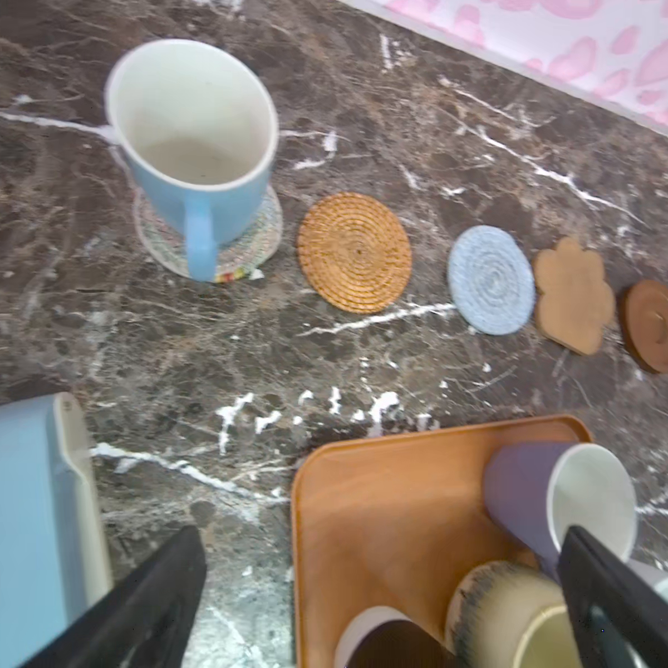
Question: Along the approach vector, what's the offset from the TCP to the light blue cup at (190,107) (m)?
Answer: 0.211 metres

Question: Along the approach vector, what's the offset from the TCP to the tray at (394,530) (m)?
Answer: 0.146 metres

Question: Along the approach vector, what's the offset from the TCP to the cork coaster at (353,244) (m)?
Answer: 0.275 metres

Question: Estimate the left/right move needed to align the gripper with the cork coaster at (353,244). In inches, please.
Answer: 0.7 inches left

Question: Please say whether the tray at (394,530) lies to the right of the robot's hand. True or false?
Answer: true

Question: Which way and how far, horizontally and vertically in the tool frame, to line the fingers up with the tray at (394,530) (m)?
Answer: 0.016 metres right and 0.185 metres down

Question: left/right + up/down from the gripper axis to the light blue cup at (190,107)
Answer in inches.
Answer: 4.5 inches left and 4.0 inches up

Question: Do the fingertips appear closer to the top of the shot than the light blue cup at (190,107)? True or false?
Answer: false

